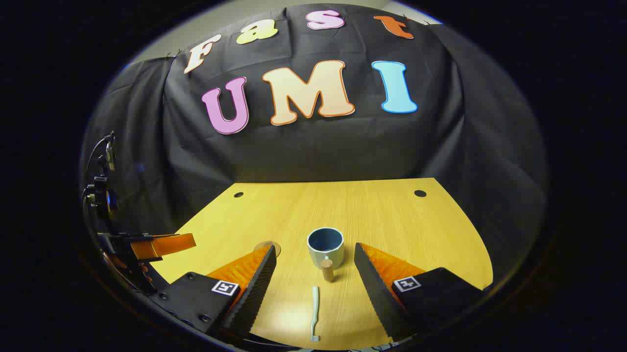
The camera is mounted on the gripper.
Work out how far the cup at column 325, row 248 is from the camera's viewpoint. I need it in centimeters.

34.2 cm or so.

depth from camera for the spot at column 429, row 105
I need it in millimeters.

I'd say 454 mm.

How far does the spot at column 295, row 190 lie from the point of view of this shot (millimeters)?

685 mm or so.

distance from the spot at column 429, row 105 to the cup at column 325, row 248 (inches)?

roughly 28.6 in

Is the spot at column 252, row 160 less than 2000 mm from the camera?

yes

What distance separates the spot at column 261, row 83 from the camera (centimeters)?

About 56.0 cm from the camera.

